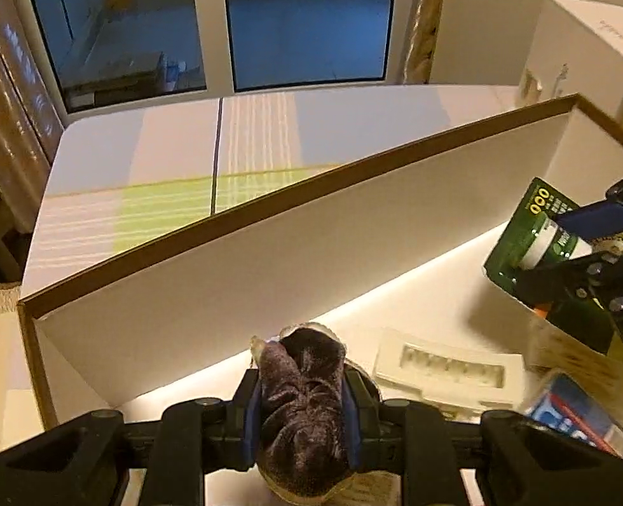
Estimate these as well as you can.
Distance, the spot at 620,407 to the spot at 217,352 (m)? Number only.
0.261
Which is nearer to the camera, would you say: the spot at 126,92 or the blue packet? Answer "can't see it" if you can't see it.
blue packet
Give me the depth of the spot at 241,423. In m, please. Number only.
0.099
